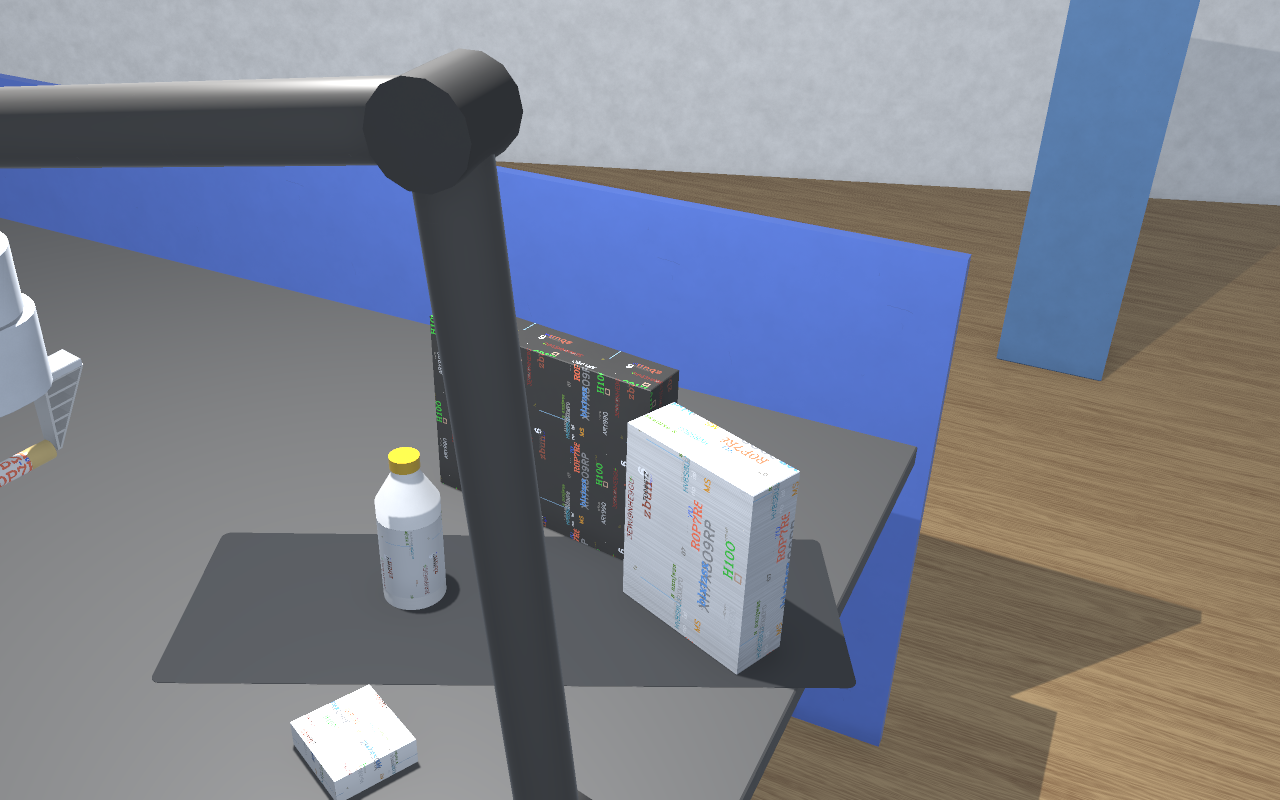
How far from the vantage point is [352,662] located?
3.576 feet

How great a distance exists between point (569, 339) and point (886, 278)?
0.476m

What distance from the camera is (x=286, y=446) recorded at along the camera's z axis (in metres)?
1.421

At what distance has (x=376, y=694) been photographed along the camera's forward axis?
3.335 feet

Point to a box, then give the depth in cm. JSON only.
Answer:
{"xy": [354, 743], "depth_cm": 96.6}

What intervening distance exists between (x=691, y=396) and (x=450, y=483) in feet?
1.237

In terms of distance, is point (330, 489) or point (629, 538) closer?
point (629, 538)

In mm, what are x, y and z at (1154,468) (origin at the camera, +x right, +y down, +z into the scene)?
(1157, 154, 2571)

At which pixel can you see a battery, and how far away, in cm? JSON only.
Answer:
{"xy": [26, 461], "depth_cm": 76.2}

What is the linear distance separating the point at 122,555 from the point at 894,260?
0.968 metres

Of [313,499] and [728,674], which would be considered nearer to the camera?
[728,674]

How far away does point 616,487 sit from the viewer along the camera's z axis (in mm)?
1199

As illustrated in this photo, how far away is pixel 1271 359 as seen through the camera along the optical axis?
306.8 cm

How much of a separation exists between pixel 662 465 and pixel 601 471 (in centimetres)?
14.4

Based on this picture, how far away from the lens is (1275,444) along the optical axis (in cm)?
267.9

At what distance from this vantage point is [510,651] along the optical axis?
2.202 ft

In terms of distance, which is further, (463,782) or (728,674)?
(728,674)

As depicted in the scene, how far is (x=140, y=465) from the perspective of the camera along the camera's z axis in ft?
4.508

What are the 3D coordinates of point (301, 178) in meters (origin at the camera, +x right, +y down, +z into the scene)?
(-0.538, -0.352, 1.816)
